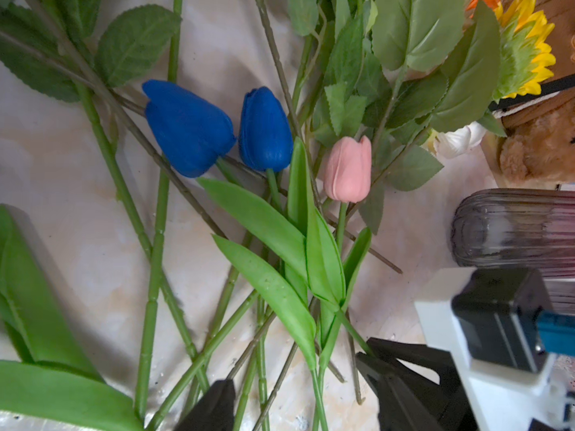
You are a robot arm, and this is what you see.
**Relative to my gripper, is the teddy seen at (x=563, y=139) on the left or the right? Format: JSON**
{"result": "right"}

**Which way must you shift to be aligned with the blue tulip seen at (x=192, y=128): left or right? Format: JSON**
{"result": "left"}

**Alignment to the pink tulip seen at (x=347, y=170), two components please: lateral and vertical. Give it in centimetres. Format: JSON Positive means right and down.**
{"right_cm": 2.9, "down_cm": -4.4}

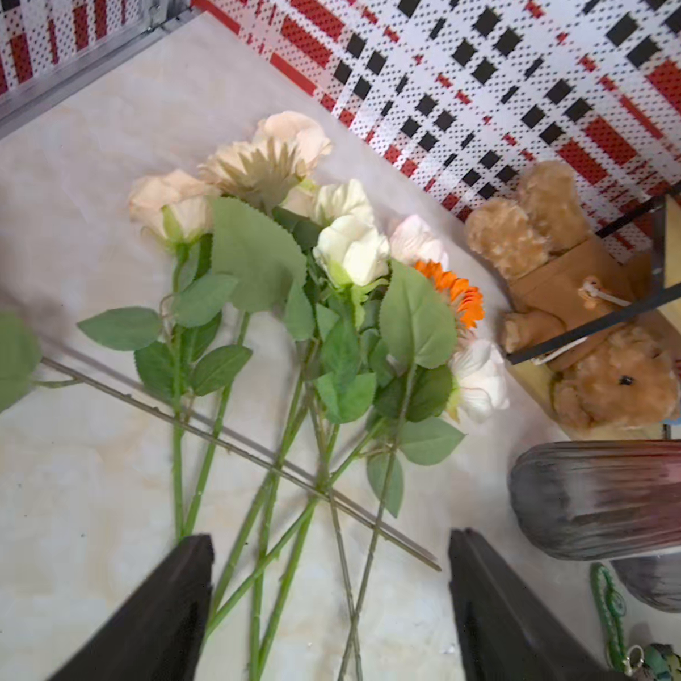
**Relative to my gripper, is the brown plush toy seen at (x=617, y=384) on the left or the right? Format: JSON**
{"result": "right"}

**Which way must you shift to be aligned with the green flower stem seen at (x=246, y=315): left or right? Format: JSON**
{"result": "left"}

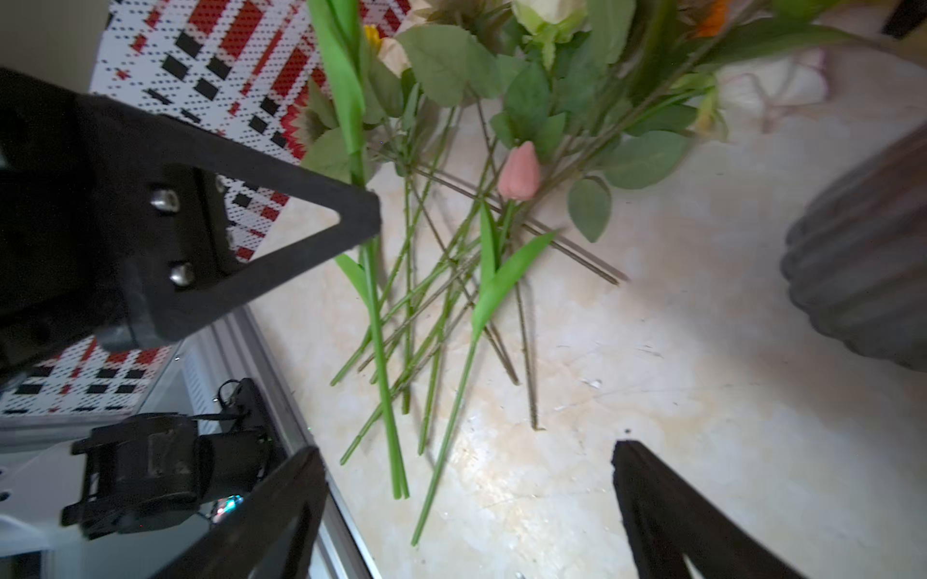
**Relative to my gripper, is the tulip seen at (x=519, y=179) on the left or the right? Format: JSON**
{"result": "right"}

